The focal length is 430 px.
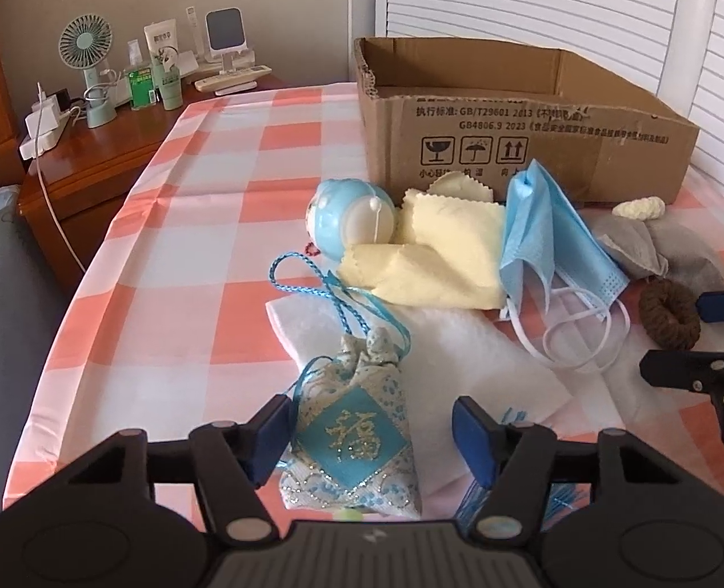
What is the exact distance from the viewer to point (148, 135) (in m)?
0.543

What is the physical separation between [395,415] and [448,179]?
6.72 inches

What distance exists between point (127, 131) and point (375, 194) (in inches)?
22.33

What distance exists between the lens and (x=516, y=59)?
0.420 metres

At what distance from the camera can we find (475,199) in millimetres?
265

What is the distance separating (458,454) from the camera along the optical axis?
5.98 inches

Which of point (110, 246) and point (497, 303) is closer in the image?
point (497, 303)

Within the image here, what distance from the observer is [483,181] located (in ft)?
0.857

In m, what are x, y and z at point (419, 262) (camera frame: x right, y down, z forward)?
(0.027, -0.015, 0.202)

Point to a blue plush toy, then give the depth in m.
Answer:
(351, 217), 0.210 m

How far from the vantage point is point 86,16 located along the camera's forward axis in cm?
50.2

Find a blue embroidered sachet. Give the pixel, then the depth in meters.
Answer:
(351, 434), 0.131 meters

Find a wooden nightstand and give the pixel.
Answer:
[92,147]

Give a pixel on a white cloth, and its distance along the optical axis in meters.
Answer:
[465,353], 0.183 meters

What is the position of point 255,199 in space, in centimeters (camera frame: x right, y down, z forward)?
(-7.6, -6.7, 29.0)

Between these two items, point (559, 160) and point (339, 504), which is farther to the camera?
point (559, 160)

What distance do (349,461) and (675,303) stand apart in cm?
20.5

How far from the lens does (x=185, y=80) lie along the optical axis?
71.5cm

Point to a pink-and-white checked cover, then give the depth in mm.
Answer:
(264,160), 337 mm

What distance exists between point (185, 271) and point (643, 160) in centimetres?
32.1

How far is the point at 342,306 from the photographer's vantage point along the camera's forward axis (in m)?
0.195

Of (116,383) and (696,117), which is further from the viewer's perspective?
(696,117)
